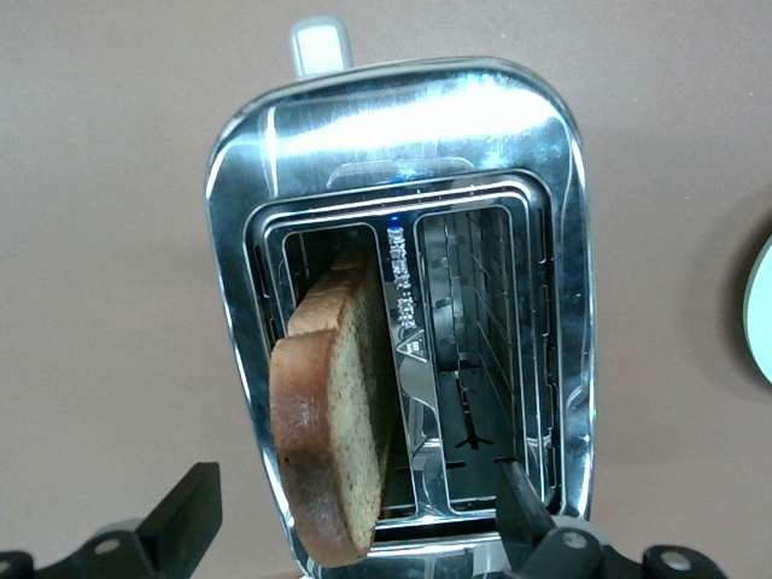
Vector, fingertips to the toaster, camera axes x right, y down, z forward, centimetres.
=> (3.0, -11.0, 0.6)
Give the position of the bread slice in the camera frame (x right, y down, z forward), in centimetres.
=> (-1.9, 3.0, 16.2)
